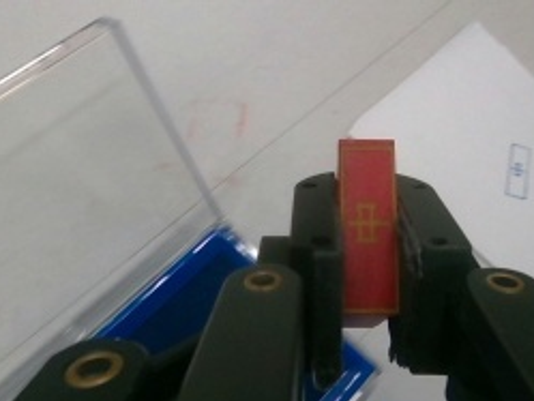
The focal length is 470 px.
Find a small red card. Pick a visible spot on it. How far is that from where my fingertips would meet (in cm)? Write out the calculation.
Where the fingertips would meet: at (346, 237), depth ~ 10.8 cm
Small red card: at (365, 228), depth ~ 10.1 cm
Forward = object depth - fingertip depth = 10.1 - 10.8 = -0.7 cm
Right of the fingertips ~ 0.4 cm
Down from the fingertips ~ -0.2 cm
Total distance = sqrt(forward**2 + right**2 + down**2) = sqrt((-0.7)**2 + 0.4**2 + (-0.2)**2) = 0.8 cm
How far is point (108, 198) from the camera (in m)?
0.20
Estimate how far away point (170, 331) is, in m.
0.17
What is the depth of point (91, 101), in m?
0.21
